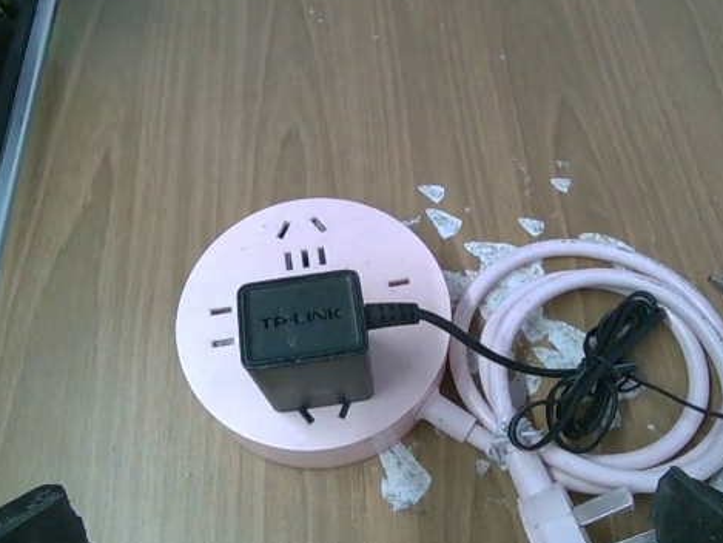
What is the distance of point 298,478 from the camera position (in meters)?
0.218

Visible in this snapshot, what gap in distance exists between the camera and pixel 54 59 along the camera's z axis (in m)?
0.333

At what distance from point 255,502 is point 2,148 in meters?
0.220

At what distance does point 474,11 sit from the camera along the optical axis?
13.11 inches

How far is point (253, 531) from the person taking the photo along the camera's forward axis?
0.688 feet

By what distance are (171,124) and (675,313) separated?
0.805ft

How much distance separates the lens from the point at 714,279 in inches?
9.69

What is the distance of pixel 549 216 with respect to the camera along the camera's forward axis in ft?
0.878

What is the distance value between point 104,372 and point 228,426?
7.4 centimetres

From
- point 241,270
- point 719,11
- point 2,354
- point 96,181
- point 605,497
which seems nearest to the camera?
point 605,497

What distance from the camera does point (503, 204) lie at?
272 mm

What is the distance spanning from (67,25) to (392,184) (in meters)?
0.214

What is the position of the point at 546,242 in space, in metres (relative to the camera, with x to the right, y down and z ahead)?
(0.078, -0.012, 0.255)

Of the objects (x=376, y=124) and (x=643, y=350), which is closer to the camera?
(x=643, y=350)

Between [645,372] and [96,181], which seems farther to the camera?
[96,181]

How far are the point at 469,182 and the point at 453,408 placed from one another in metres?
0.112

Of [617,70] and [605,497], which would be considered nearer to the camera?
[605,497]

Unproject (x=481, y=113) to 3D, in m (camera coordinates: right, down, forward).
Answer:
(0.059, -0.077, 0.298)

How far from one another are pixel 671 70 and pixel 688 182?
0.228 feet

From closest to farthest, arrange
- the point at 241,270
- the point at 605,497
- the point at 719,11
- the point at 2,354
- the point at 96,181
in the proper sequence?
1. the point at 605,497
2. the point at 241,270
3. the point at 2,354
4. the point at 96,181
5. the point at 719,11

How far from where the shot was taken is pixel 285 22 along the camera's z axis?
1.104 feet

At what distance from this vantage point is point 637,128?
0.289 metres

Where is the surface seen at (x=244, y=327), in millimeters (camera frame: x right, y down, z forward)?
(-32, 15, 164)
